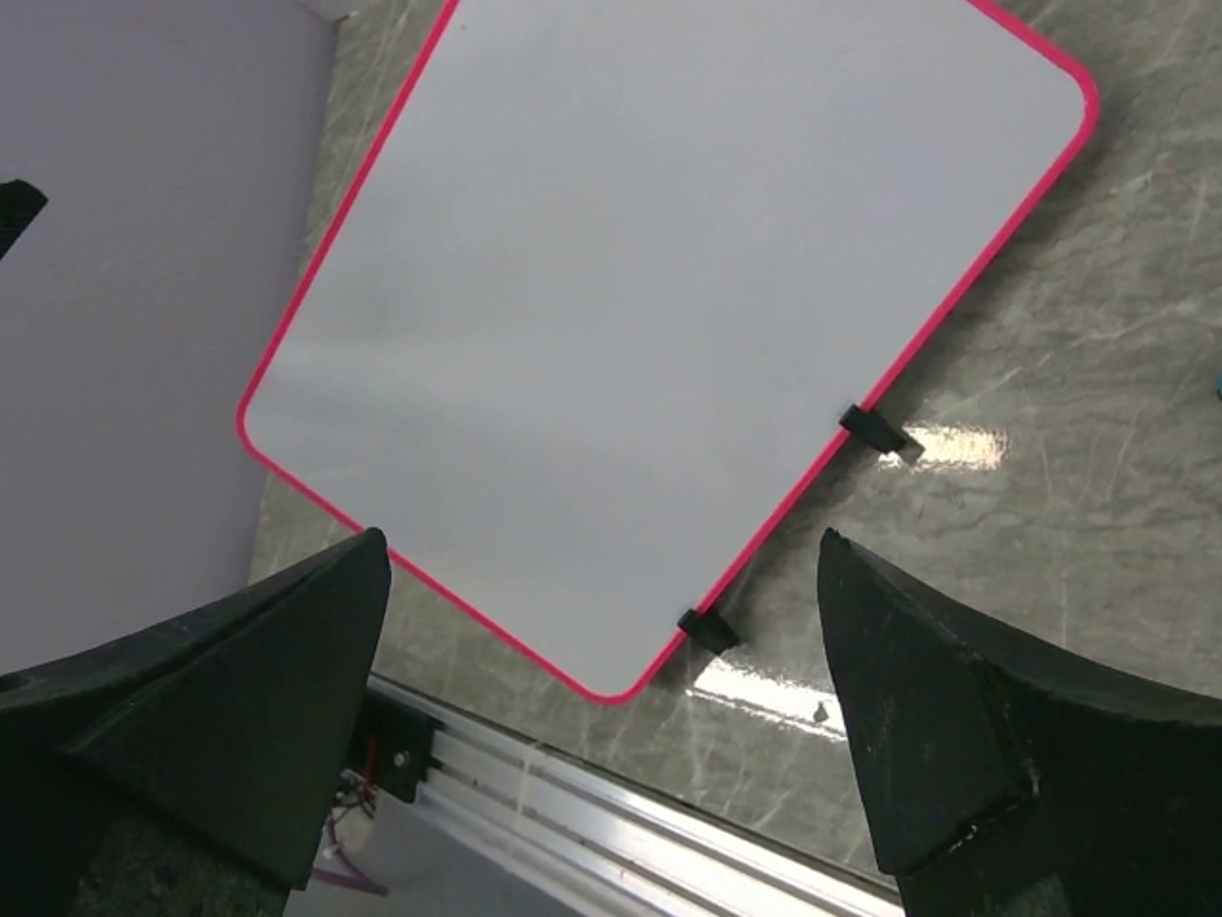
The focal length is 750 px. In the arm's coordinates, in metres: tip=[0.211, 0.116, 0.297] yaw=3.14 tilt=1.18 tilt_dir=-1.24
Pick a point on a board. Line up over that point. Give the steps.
Board: pixel (650, 287)
Spot straight below the gripper: (991, 575)
Offset right in the image ≈ -0.129 m
Offset up in the image ≈ 0.151 m
Image right, in the arm's axes = (cos(yaw), sin(yaw)) = (cos(3.14), sin(3.14)) = (-1.000, 0.002)
Image up, in the arm's axes = (-sin(yaw), cos(yaw)) = (-0.002, -1.000)
Move = offset right × image right + offset up × image up = -0.129 × (-1.000, 0.002) + 0.151 × (-0.002, -1.000) = (0.129, -0.151) m
New position = tip + move = (0.211, 0.116) + (0.129, -0.151) = (0.340, -0.035) m
Length of the move = √(0.129² + (-0.151)²) = 0.199 m
Already lined up (within 0.02 m)? 0.199 ≥ 0.02, so no
